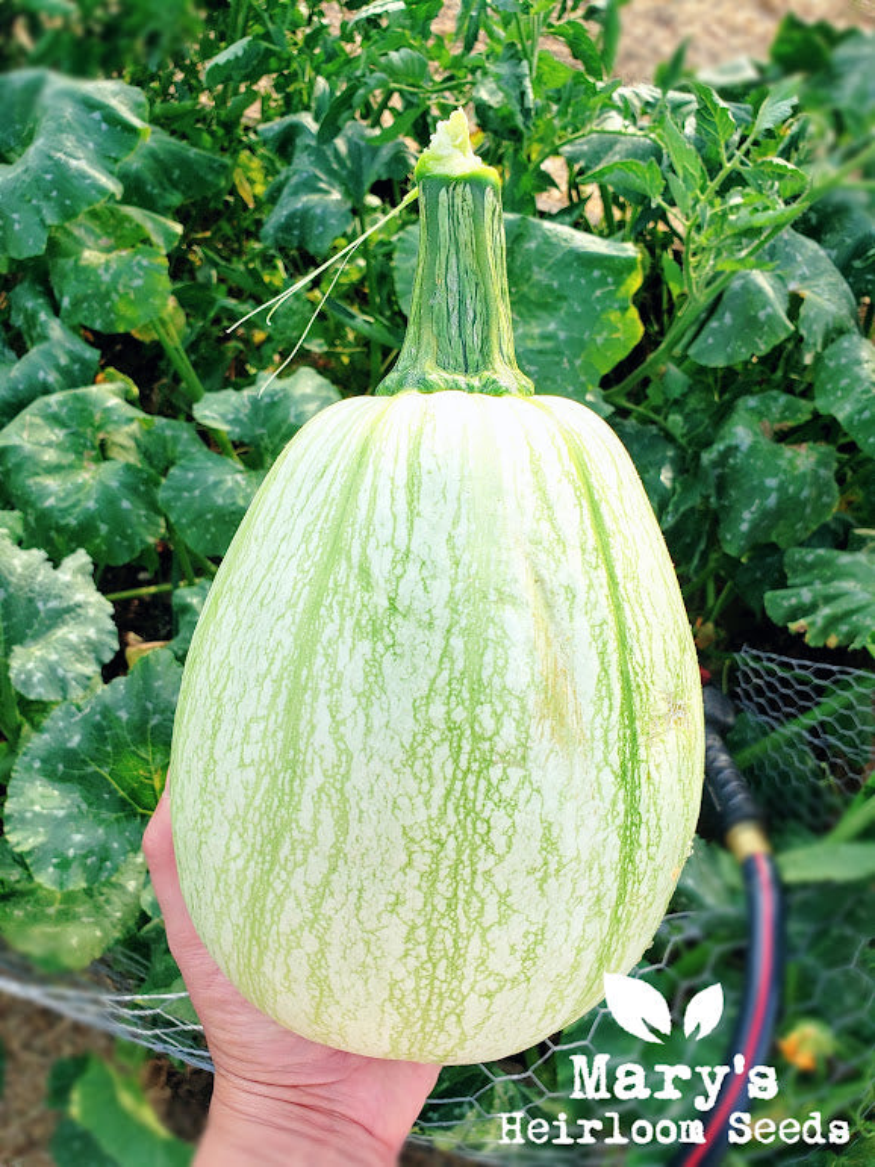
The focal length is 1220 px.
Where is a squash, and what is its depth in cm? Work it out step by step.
Position in the image: (436, 695)
Opposite edges: (414, 1058), (459, 112)
Size in pixels = √((459 − 414)² + (1058 − 112)²) = 947 px
Real size ≈ 29.9 cm
Depth = focal length × real size / size in pixels = 1220 × 29.9 / 947 = 38.5 cm
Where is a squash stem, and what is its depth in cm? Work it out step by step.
Position in the image: (457, 280)
Opposite edges: (457, 111), (460, 389)
Size in pixels = √((460 − 457)² + (389 − 111)²) = 278 px
Real size ≈ 9.5 cm
Depth = focal length × real size / size in pixels = 1220 × 9.5 / 278 = 41.7 cm
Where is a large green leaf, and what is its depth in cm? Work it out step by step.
Position in the image: (559, 300)
Opposite edges: (414, 224), (635, 342)
Size in pixels = √((635 − 414)² + (342 − 224)²) = 251 px
Real size ≈ 12.2 cm
Depth = focal length × real size / size in pixels = 1220 × 12.2 / 251 = 59.3 cm
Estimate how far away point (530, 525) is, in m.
0.380
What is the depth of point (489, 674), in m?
0.371
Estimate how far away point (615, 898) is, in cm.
39.5
